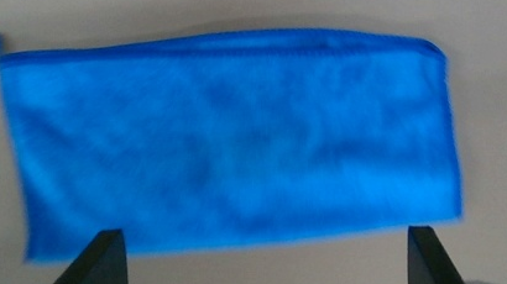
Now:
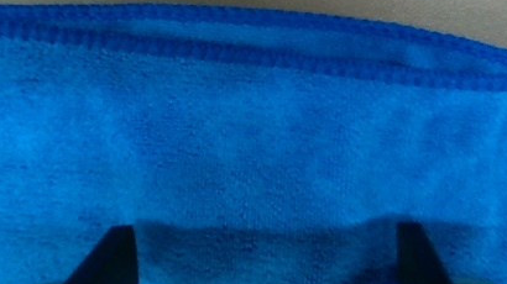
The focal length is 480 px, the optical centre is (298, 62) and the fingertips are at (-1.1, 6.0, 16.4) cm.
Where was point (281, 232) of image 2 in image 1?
[282, 130]
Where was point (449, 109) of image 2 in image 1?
[349, 64]
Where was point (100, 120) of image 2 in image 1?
[190, 91]
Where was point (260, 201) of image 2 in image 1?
[270, 118]
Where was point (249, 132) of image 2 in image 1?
[260, 87]
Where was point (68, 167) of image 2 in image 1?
[177, 114]
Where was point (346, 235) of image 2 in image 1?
[312, 127]
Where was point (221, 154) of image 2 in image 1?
[249, 99]
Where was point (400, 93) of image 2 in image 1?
[326, 60]
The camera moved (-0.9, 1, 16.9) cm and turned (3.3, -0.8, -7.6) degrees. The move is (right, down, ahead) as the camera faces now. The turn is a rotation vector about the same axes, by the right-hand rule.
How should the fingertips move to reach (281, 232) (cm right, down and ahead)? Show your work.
Match in image 1: (282, 130)
Lens distortion: small
Without the rotation = (282, 130) rotated by (-3.3, 0.8, 7.6) degrees = (278, 156)
Shift in y = 156 - 232 = -76 px
Pixels from centre = 156 - 62 = 94 px
Depth = (focal length * move down - pixels from centre * move ahead) / shift = (480 * 1 - 94 * 16.9) / (-76) = (480 - 1588.6) / (-76) = -1108.6 / (-76) = 14.6 cm
Right of the camera = (x - centre x) * depth / focal length = (281 - 298) * 14.6 / 480 = -0.5 cm
Down from the camera = (y - centre y) * depth / focal length = (232 - 62) * 14.6 / 480 = 5.2 cm
From the fingertips = (right, down, depth) - fingertips = (-0.5, 5.2, 14.6) - (-1.1, 6.0, 16.4) = (0.6, -0.8, -1.8) cm
Would closing now pinch that exact spot? yes
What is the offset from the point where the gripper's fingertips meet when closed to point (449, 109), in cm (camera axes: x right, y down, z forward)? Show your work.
Match in image 1: (349, 64)
Lens distortion: small
Without the rotation = (349, 64) rotated by (-3.3, 0.8, 7.6) degrees = (353, 99)
Shift in x = 353 - 449 = -96 px
Pixels from centre = 353 - 298 = 55 px
Depth = (focal length * move right - pixels from centre * move ahead) / shift = (480 * (-0.9) - 55 * 16.9) / (-96) = (-432 - 929.5) / (-96) = -1361.5 / (-96) = 14.2 cm
Right of the camera = (x - centre x) * depth / focal length = (449 - 298) * 14.2 / 480 = 4.5 cm
Down from the camera = (y - centre y) * depth / focal length = (109 - 62) * 14.2 / 480 = 1.4 cm
From the fingertips = (right, down, depth) - fingertips = (4.5, 1.4, 14.2) - (-1.1, 6.0, 16.4) = (5.6, -4.6, -2.2) cm
Would closing now pinch that exact spot? no
